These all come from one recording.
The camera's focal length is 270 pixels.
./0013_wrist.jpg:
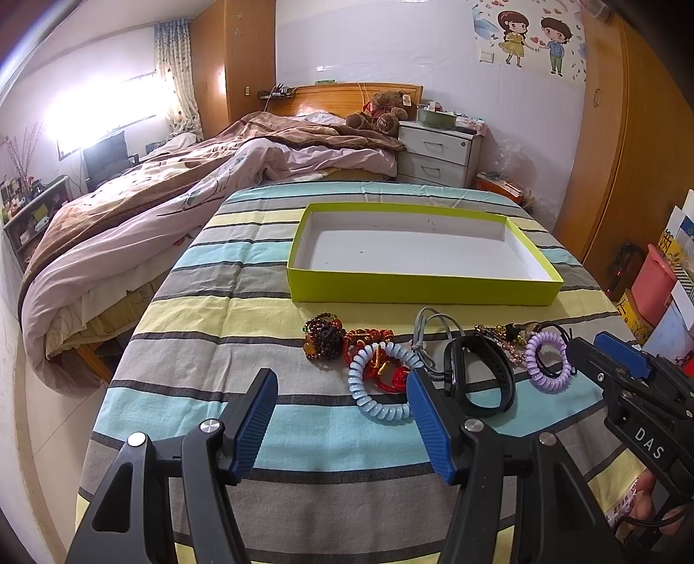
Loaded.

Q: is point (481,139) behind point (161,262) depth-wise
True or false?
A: True.
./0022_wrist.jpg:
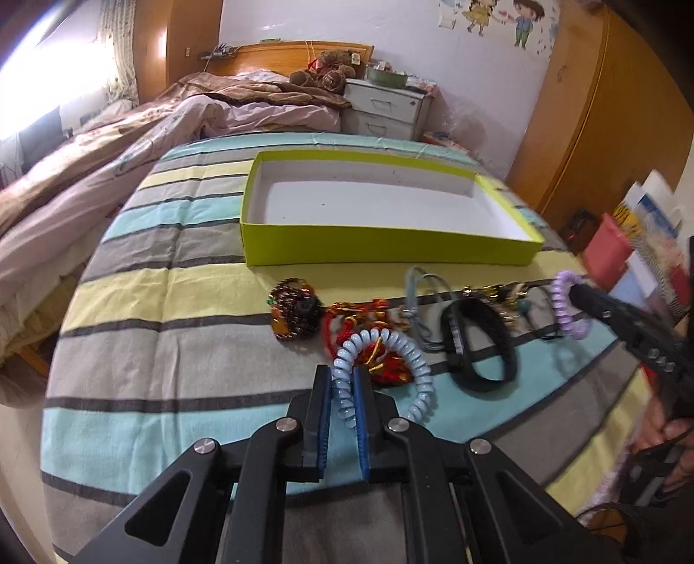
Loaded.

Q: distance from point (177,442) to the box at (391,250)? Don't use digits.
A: Eighteen centimetres.
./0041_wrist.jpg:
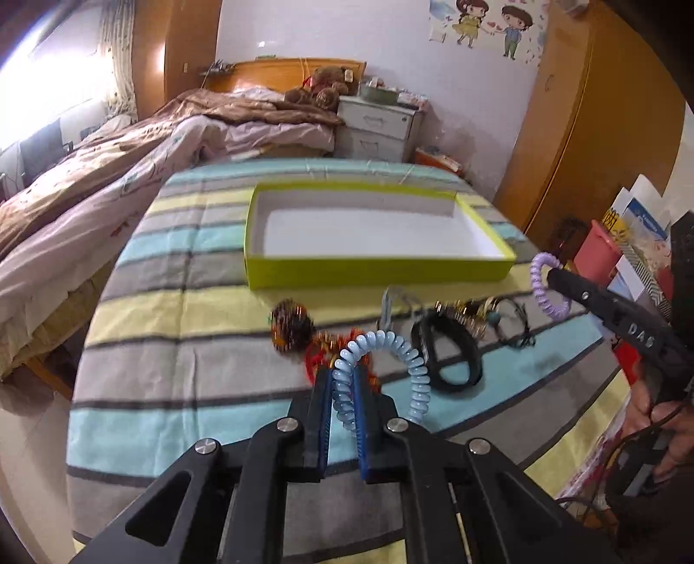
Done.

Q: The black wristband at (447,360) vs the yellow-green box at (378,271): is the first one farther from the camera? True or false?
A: False.
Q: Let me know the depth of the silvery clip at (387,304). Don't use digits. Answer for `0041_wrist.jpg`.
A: Twenty centimetres.
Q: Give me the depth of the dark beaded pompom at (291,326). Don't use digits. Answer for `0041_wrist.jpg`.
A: Eighteen centimetres.
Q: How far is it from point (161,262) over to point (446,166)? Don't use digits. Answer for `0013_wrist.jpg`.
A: One hundred thirty centimetres.
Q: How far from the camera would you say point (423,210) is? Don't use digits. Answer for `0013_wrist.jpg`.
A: Thirty-two centimetres.
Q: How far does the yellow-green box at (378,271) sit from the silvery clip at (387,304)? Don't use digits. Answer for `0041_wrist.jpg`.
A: Four centimetres.
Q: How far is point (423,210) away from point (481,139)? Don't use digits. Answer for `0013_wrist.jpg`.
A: One hundred forty-two centimetres.
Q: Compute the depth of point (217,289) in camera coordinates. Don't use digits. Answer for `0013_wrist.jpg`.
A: Twenty-four centimetres.
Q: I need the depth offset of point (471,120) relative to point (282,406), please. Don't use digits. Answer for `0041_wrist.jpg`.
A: One hundred eight centimetres.
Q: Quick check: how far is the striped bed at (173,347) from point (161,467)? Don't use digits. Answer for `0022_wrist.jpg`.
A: Seven centimetres.
